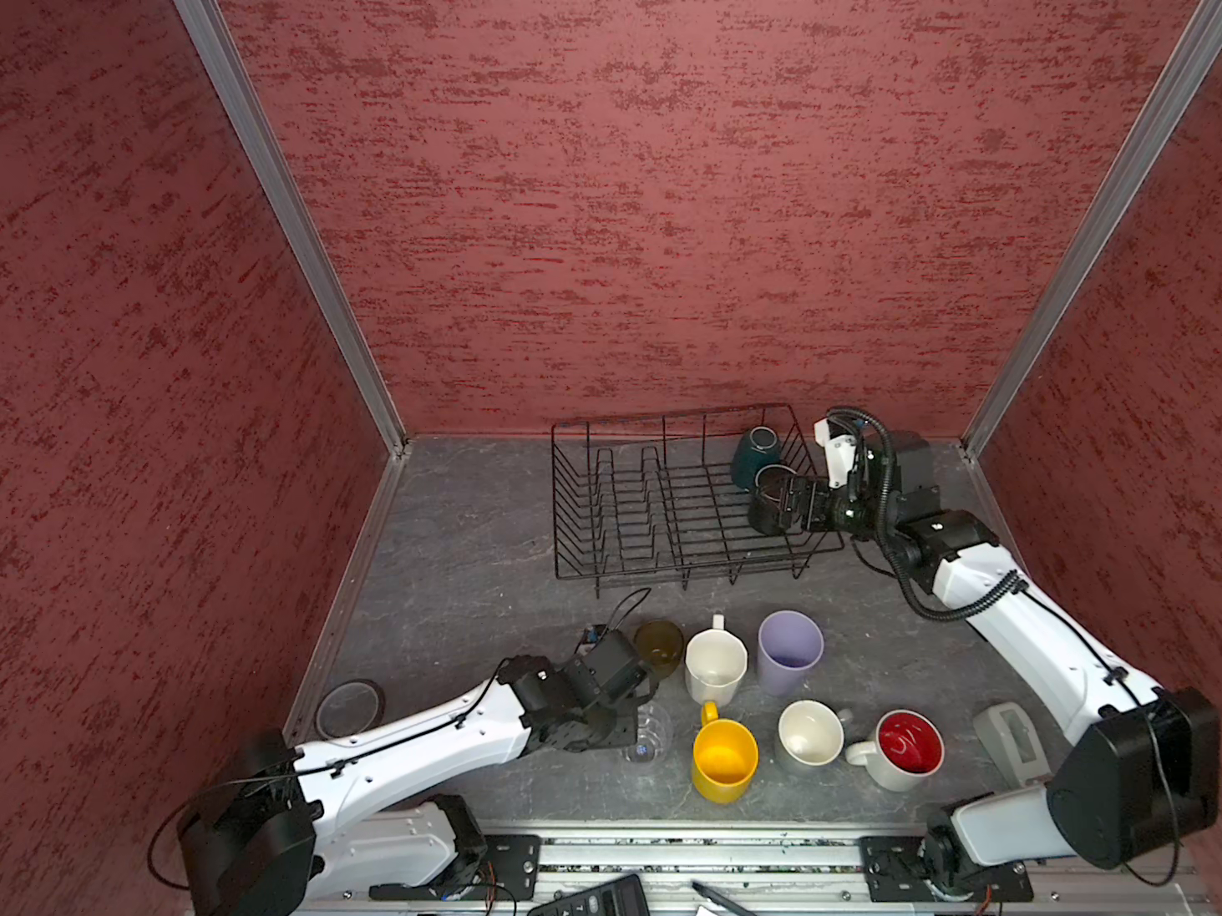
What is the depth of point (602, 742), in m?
0.715
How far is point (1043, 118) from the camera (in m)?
0.818
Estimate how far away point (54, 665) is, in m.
0.562
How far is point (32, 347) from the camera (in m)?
0.541
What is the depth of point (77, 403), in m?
0.583
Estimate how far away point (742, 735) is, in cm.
77.1
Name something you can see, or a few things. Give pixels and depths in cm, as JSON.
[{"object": "dark green ceramic mug", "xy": [761, 447], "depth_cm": 105.0}, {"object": "cream white mug", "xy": [809, 734], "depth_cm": 84.3}, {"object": "white mug red inside", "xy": [906, 748], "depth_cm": 83.6}, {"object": "yellow mug", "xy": [725, 753], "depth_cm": 83.3}, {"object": "white ceramic mug", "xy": [715, 658], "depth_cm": 87.7}, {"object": "lilac plastic cup", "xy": [789, 642], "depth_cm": 85.1}]
